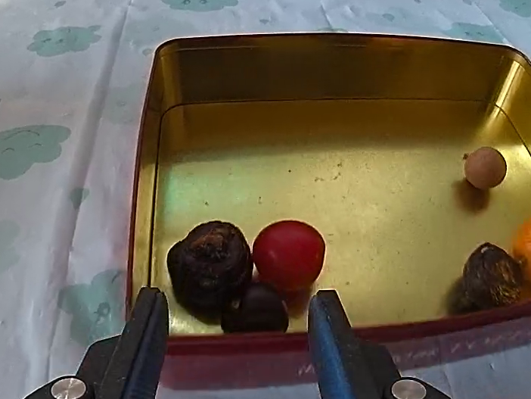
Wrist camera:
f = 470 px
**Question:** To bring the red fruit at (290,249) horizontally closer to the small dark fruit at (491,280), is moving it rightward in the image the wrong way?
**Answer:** no

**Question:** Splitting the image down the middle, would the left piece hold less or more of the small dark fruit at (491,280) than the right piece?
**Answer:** less

